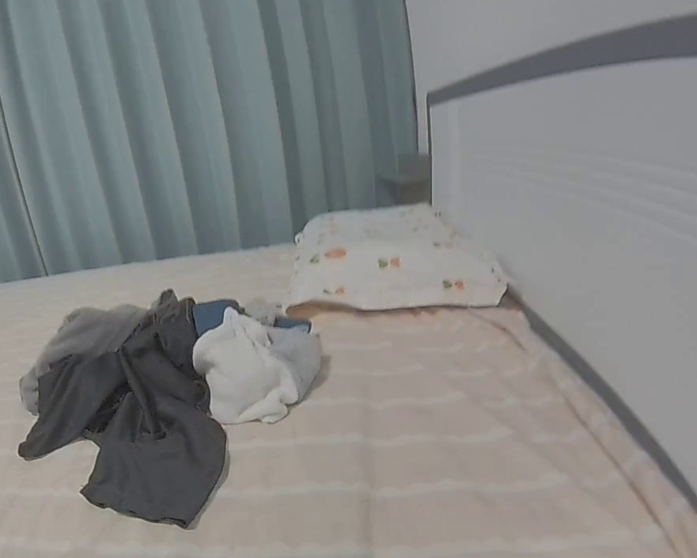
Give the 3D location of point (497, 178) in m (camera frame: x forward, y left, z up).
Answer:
(0.896, -0.313, 0.212)

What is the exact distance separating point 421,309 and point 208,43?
1317 mm

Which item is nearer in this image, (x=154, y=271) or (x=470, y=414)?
(x=470, y=414)

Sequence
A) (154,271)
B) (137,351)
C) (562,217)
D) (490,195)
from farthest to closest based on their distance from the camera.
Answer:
(154,271), (490,195), (562,217), (137,351)

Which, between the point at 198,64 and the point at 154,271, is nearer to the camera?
the point at 154,271

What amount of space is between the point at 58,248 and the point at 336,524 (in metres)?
1.860

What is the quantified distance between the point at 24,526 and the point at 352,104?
1709 millimetres

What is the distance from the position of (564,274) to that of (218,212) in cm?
133.9

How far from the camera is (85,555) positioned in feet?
0.878

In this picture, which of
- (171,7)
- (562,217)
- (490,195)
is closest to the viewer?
(562,217)

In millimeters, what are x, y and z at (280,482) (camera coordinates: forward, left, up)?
(392, 62, -210)

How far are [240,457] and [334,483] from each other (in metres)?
0.117

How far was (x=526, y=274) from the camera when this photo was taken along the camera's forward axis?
2.562ft

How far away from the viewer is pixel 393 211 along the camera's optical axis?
1329mm

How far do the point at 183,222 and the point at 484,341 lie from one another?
1341 millimetres

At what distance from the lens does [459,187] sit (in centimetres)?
112.7

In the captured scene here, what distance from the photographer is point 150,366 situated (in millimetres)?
502

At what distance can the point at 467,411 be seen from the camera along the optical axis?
1.705 feet

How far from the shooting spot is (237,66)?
1510 millimetres

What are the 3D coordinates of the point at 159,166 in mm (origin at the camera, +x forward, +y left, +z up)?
(1572, 733, 491)

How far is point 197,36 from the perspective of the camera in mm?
1453

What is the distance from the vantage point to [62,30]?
53.32 inches

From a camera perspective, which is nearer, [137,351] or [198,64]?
[137,351]
